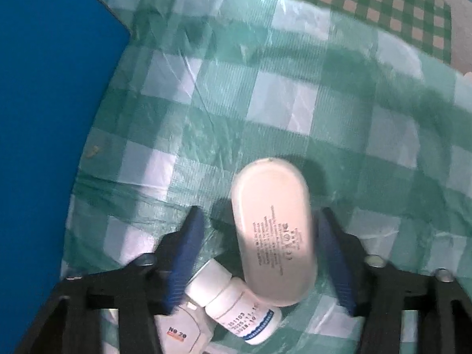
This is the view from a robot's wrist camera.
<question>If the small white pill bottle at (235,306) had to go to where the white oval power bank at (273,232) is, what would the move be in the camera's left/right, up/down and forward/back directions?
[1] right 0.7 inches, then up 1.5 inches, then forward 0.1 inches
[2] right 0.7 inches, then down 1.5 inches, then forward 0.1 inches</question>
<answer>1</answer>
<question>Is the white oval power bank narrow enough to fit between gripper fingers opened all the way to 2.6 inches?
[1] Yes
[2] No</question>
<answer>1</answer>
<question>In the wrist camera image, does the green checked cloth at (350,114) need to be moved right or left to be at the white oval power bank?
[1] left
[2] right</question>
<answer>1</answer>
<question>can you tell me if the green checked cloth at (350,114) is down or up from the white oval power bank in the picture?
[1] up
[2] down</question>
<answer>1</answer>
